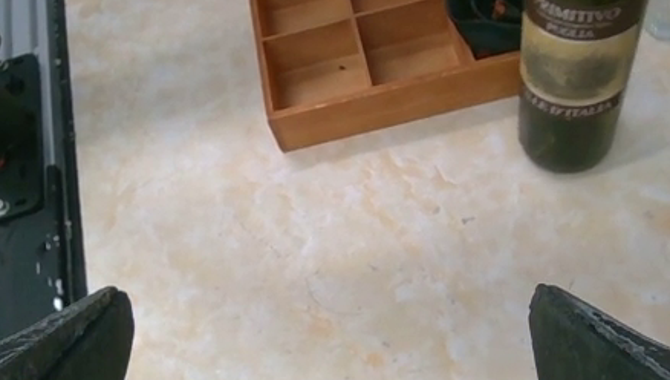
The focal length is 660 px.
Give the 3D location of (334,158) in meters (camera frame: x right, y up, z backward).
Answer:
(-0.001, 0.026, -0.568)

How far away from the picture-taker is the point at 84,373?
0.120m

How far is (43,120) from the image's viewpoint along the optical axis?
25.51 inches

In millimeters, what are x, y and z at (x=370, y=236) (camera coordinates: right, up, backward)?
(28, -37, -523)

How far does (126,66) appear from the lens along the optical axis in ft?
2.218

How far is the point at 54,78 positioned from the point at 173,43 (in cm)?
12.8

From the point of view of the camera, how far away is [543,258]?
486 millimetres

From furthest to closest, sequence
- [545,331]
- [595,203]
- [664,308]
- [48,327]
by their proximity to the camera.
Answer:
[595,203] > [664,308] > [545,331] > [48,327]

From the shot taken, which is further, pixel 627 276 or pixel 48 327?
pixel 627 276

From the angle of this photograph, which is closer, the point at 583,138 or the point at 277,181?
the point at 583,138

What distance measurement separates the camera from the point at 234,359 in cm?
49.2

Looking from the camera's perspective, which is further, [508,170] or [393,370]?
[508,170]

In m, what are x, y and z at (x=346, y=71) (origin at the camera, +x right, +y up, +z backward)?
(0.011, 0.108, -0.609)

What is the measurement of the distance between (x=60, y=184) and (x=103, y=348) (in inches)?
20.70

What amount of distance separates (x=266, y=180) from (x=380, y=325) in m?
0.166

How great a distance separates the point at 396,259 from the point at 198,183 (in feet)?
0.633

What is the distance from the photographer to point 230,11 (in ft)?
2.259

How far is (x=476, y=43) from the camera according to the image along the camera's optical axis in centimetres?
53.2

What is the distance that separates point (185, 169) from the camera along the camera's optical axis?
59.3 centimetres

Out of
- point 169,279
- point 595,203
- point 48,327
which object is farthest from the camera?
point 169,279

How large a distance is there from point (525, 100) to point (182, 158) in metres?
0.304

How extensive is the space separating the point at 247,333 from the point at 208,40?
0.316 m

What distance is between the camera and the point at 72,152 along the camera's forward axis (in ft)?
2.079
